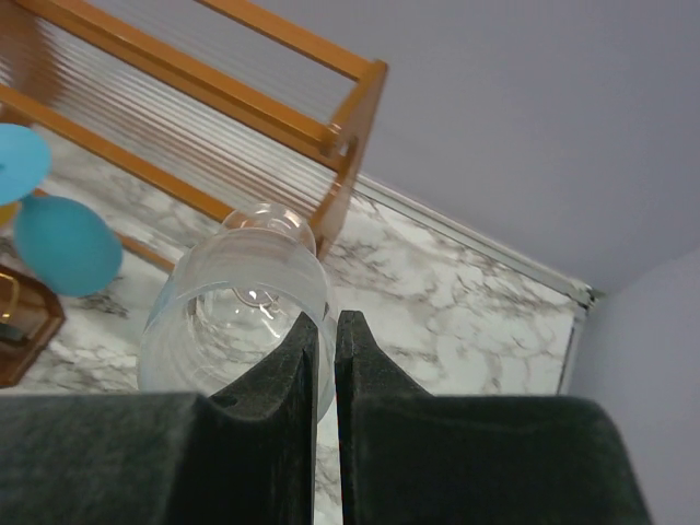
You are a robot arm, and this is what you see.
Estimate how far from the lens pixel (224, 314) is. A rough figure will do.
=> around 7 inches
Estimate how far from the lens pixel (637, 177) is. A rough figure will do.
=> around 19 inches
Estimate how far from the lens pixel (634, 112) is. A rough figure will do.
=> around 17 inches
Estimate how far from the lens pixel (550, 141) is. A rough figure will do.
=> around 20 inches
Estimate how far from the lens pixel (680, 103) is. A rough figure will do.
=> around 16 inches
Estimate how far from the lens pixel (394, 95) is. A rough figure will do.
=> around 22 inches
